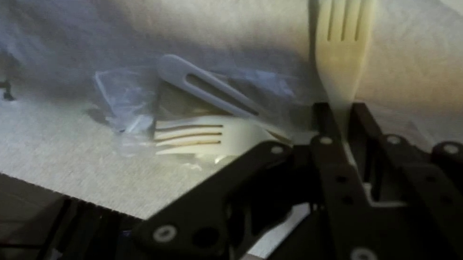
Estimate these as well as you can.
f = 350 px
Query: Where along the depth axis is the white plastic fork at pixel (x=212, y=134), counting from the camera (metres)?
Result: About 0.151 m.
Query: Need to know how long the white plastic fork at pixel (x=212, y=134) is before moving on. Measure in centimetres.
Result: It's about 5.1 cm long.
